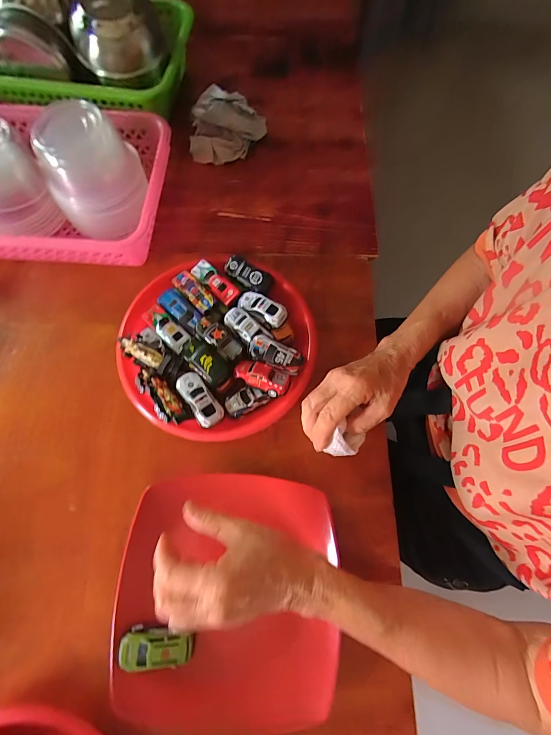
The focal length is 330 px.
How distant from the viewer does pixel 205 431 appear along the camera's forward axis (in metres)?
0.36

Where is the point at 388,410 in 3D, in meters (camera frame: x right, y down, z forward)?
(0.111, 0.043, 0.329)

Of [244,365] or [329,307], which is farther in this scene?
[329,307]

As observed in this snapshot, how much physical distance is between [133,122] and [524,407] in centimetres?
55.1

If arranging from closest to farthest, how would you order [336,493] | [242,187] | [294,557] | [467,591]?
[294,557] < [336,493] < [467,591] < [242,187]

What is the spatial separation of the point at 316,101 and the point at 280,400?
518 millimetres

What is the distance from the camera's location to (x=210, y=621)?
0.24 m

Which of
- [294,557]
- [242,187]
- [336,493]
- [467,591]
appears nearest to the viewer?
[294,557]

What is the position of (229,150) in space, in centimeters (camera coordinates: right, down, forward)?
(-7.0, -33.0, 50.9)

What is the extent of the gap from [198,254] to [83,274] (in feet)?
0.50

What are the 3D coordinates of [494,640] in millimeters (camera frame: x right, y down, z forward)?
(164, 204, 250)

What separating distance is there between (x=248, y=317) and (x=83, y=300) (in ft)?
0.74

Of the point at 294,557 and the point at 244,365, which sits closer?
the point at 294,557

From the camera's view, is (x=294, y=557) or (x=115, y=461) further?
(x=115, y=461)

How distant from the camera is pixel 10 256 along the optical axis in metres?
0.44

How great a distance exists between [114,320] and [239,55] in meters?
0.52

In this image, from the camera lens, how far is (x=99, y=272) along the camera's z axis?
44.2cm

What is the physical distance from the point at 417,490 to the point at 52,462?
1.483 feet

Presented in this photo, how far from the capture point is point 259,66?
59.7cm

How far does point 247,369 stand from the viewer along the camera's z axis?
0.38 m

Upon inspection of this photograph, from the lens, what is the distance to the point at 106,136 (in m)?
0.39

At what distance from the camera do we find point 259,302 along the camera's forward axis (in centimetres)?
39.3

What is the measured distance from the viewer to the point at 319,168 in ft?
1.68
